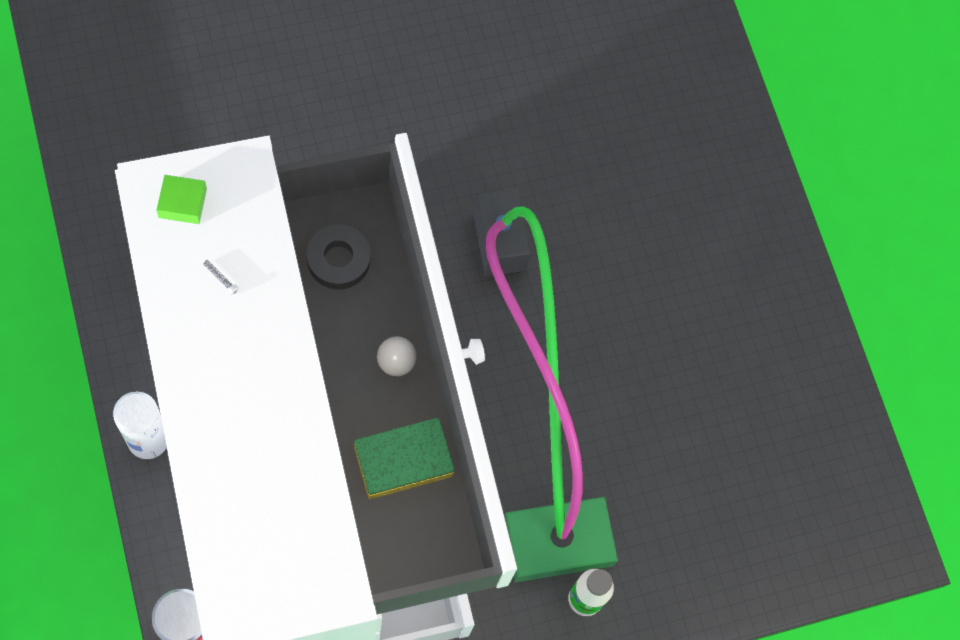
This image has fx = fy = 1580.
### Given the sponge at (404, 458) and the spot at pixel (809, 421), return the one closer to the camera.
The sponge at (404, 458)

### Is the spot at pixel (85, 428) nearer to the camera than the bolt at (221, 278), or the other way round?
The bolt at (221, 278)

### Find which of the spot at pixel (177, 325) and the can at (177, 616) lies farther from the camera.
The can at (177, 616)

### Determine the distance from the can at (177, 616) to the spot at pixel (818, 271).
About 0.99 metres

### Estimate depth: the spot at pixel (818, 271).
About 2.19 metres

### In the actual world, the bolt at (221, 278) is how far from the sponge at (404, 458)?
About 0.27 metres

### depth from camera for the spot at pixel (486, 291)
About 2.15 metres

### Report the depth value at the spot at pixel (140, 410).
About 1.92 metres

